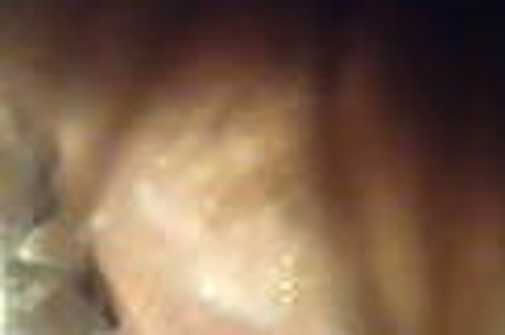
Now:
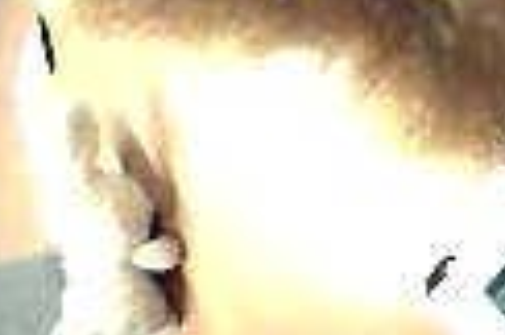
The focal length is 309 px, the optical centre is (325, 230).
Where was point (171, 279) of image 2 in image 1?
[89, 270]
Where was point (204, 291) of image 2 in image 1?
[121, 284]
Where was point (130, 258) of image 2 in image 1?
[15, 255]
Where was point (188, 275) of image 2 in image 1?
[100, 263]
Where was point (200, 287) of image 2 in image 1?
[116, 278]
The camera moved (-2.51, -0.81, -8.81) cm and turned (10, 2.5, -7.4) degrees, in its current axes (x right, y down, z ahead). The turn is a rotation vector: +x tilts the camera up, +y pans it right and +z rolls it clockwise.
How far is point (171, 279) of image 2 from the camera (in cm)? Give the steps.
Match in image 1: (89, 270)
Lens distortion: too large to triangulate
Depth by eye: about 23.0 cm
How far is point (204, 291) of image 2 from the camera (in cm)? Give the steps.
Match in image 1: (121, 284)
Lens distortion: too large to triangulate
Depth by eye: about 21.7 cm
